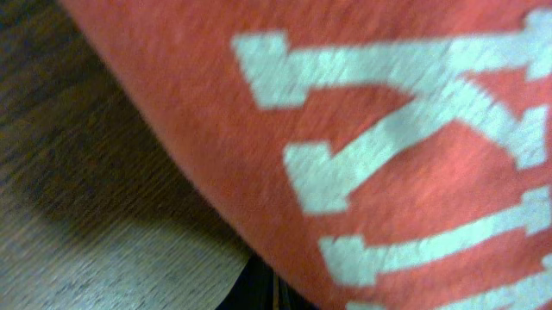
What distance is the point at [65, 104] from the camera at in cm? 6.3
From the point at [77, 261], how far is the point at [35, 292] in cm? 1.1
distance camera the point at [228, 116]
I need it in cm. 6.4
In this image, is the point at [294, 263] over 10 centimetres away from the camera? No.
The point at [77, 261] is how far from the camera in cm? 7.2
